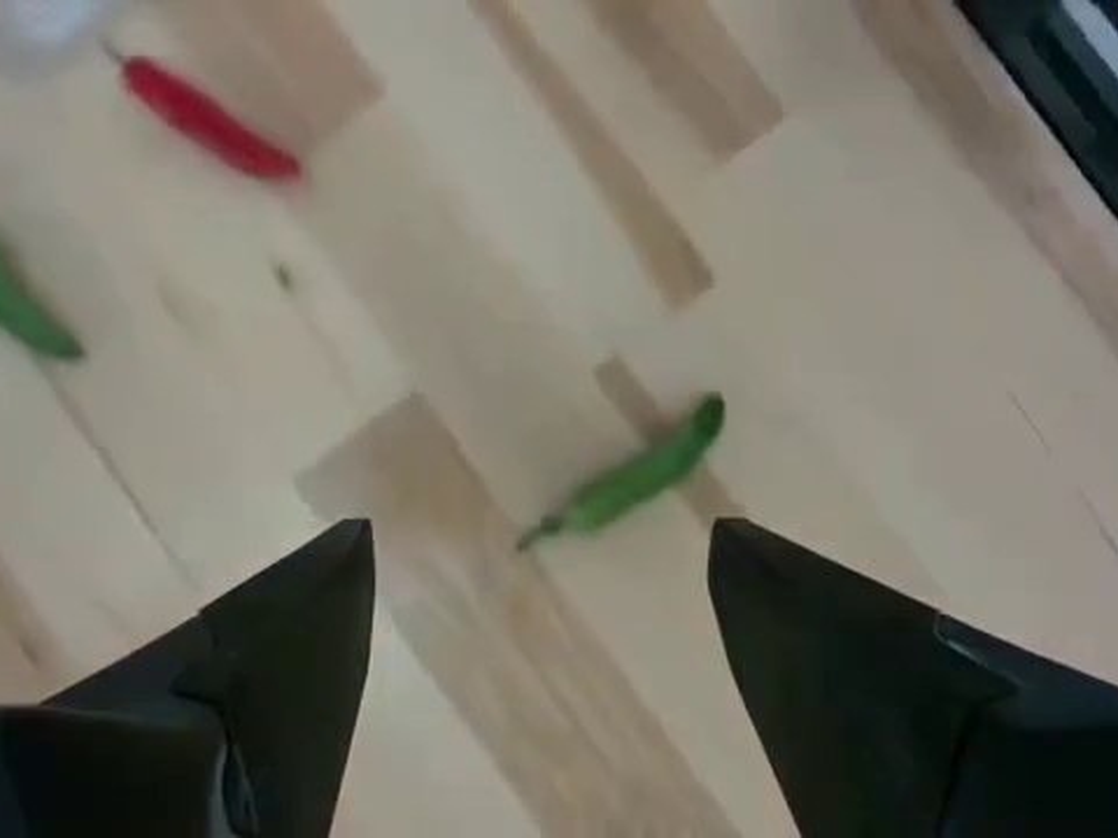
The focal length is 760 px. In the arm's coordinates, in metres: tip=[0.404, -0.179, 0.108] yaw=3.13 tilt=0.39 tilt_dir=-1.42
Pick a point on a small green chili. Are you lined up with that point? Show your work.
Small green chili: at (627, 476)
Where the gripper would land: (535, 506)
Error right in the image ≈ 0.025 m
Error up in the image ≈ 0.009 m
Image right, in the arm's axes = (cos(yaw), sin(yaw)) = (cos(3.13), sin(3.13)) = (-1.000, 0.012)
Image up, in the arm's axes = (-sin(yaw), cos(yaw)) = (-0.012, -1.000)
Move = error right × image right + error up × image up = 0.025 × (-1.000, 0.012) + 0.009 × (-0.012, -1.000) = (-0.025, -0.009) m
Target = tip + move = (0.404, -0.179) + (-0.025, -0.009) = (0.379, -0.188) m
Length of the move = √((-0.025)² + (-0.009)²) = 0.027 m
Lined up (within 0.02 m)? 0.027 ≥ 0.02, so no
